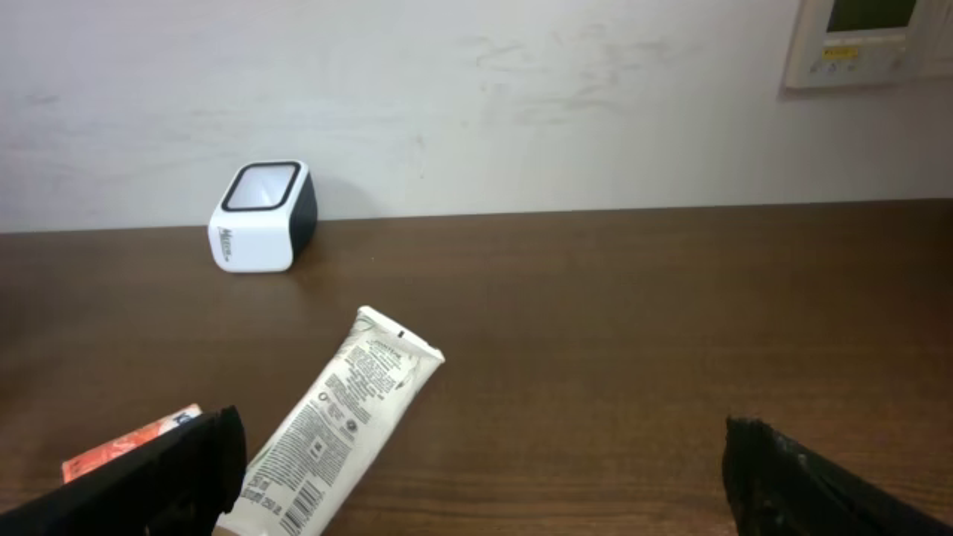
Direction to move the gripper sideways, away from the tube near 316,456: right.
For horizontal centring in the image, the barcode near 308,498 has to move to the right.
